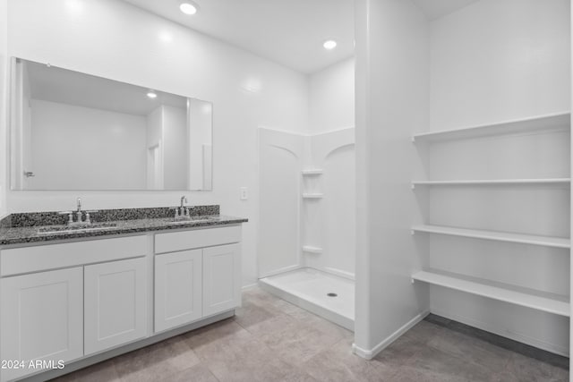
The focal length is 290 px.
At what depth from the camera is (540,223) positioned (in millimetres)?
2100

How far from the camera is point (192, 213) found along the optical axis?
2775mm

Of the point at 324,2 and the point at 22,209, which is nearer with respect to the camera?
the point at 22,209

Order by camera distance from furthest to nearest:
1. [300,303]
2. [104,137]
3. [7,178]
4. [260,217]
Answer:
[260,217] → [300,303] → [104,137] → [7,178]

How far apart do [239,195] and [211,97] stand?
1058 mm

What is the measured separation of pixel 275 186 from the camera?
3.48 metres

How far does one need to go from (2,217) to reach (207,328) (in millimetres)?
1587

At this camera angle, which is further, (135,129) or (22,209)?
(135,129)

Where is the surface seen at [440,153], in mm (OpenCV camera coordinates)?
(1376, -337, 2600)

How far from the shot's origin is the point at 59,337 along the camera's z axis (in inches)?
66.2

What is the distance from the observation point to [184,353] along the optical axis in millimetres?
2027

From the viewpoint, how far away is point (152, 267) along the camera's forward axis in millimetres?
2059

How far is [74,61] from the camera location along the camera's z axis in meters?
2.20

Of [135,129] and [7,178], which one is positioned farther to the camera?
[135,129]

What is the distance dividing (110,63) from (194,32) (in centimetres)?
89

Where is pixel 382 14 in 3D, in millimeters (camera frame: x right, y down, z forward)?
(697, -1278, 2102)

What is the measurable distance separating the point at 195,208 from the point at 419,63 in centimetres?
242

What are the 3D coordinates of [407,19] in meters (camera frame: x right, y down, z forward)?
(0.99, -1.41, 2.37)

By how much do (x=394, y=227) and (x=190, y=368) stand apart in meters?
1.73

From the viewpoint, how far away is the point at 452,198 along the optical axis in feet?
8.33

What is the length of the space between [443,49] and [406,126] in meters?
0.88

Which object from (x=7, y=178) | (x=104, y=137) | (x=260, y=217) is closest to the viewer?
(x=7, y=178)

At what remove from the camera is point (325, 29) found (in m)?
2.83
